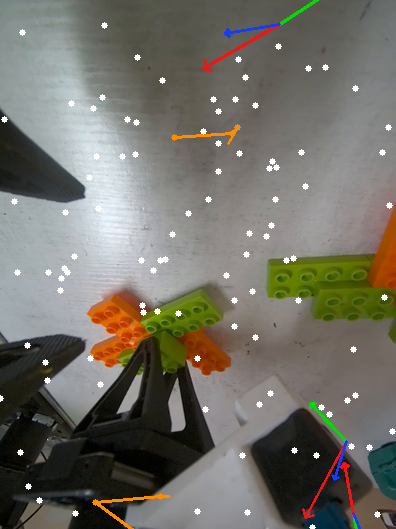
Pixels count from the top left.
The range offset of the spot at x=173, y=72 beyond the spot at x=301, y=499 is 1.1 inches.
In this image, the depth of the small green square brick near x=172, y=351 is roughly 7.7 inches.
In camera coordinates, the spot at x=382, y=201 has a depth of 5.4 inches.
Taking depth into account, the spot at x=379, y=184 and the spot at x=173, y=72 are 4.9 inches apart.
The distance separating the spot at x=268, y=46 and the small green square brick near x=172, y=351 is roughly 8.1 inches.
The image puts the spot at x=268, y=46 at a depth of 4.0 inches.
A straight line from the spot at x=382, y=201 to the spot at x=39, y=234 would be 8.9 inches long.
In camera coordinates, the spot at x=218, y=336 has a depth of 8.9 inches.
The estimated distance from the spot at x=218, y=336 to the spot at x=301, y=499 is 5.8 inches.
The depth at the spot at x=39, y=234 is 6.9 inches.
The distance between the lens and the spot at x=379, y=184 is 5.2 inches.
